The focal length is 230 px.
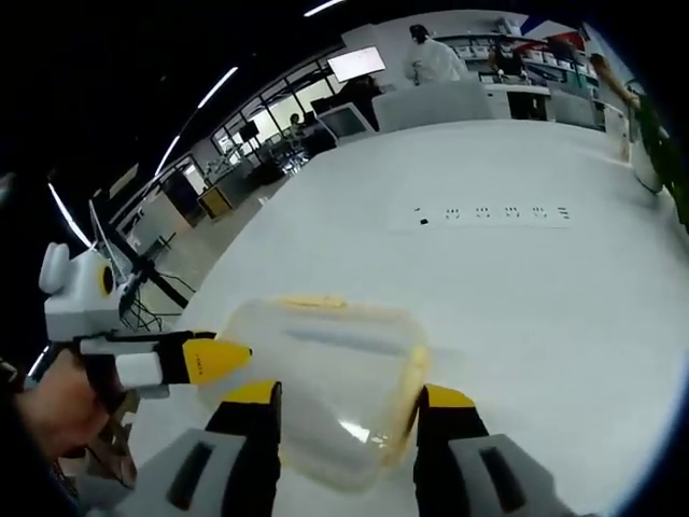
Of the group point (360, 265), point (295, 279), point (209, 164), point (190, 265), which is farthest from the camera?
point (209, 164)

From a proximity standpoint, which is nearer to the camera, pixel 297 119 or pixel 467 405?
pixel 467 405

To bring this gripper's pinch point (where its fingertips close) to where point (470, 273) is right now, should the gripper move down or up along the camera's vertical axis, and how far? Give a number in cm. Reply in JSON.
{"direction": "up", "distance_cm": 5.9}

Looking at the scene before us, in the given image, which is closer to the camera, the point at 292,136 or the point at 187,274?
the point at 187,274

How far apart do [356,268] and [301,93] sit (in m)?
6.037

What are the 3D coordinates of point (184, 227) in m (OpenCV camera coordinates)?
(-4.666, -1.404, 5.235)

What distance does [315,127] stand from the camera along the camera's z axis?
3638 millimetres

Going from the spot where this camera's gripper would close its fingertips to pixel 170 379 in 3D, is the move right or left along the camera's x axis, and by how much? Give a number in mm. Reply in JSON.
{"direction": "left", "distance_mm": 158}

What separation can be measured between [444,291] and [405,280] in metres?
0.045

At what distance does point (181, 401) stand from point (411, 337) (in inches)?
13.73

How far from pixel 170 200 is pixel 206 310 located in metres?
6.557

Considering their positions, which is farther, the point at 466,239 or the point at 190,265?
the point at 190,265

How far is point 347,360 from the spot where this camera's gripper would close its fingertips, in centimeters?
4.1

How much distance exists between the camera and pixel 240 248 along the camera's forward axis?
49.9cm

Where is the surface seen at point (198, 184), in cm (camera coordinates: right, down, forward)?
(-413.0, -256.9, 498.9)

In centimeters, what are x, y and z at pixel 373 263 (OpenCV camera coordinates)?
(3.3, -1.6, 27.3)

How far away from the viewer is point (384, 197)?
0.372 m

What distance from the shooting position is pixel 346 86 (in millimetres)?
1506

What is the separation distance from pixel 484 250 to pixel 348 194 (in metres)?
0.303

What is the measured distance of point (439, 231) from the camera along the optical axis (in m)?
0.261

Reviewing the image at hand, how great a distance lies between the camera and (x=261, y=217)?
59.2cm

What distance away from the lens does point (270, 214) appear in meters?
0.565

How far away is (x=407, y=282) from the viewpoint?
0.231 metres

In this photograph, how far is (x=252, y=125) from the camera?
11.281 feet

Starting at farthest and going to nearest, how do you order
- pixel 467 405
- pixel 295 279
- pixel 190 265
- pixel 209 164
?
pixel 209 164 → pixel 190 265 → pixel 295 279 → pixel 467 405

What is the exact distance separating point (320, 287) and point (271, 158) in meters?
5.256

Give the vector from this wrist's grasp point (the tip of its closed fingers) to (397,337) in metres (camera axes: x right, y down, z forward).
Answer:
(0.028, -0.009, 0.038)
